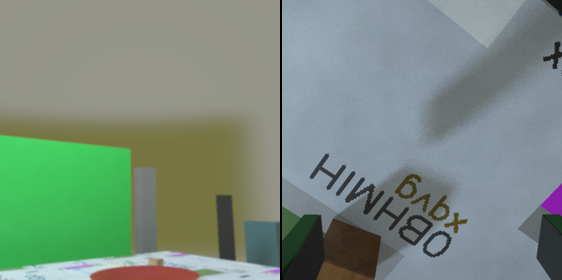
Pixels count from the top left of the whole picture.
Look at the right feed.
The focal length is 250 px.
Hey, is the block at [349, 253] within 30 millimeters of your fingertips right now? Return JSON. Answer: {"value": false}
